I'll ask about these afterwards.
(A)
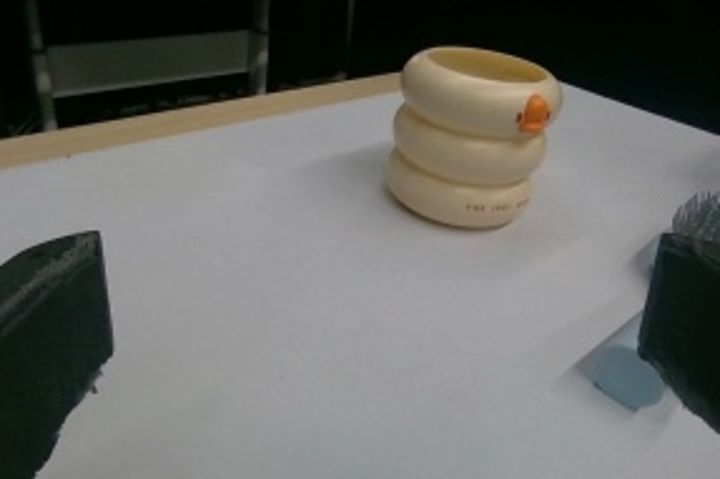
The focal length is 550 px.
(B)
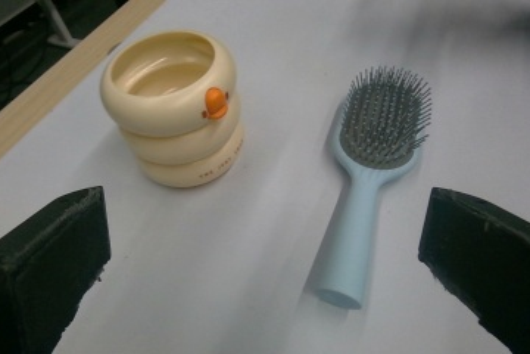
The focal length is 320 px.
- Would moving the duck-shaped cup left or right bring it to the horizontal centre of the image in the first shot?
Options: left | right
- left
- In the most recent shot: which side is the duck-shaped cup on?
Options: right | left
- left
